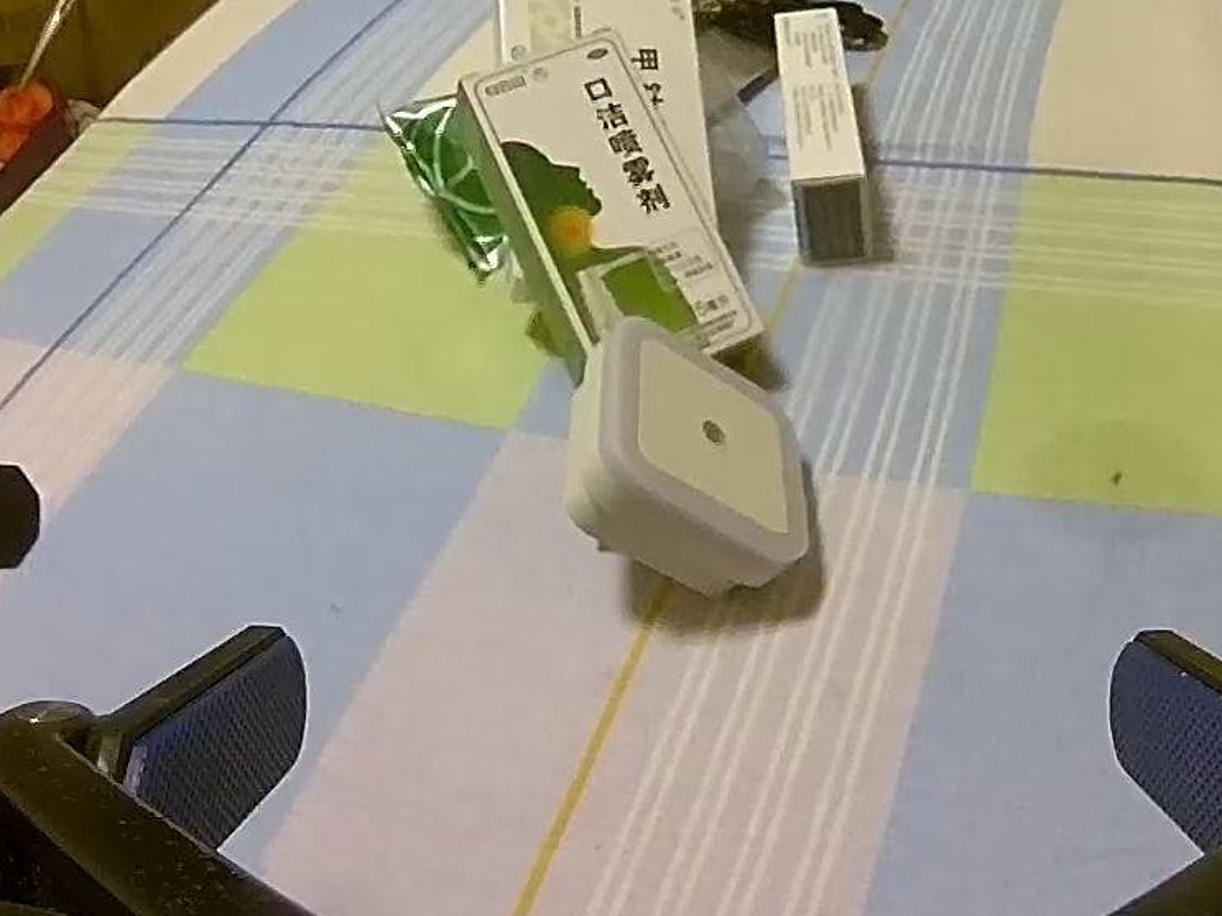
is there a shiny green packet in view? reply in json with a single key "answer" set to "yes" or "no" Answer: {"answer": "yes"}
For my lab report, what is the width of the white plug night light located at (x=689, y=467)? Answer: 2.8 inches
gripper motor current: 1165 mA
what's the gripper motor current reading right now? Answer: 1165 mA
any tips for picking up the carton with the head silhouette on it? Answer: grip its sides gently, don't crush it
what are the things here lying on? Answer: a checked cloth in pastel colours
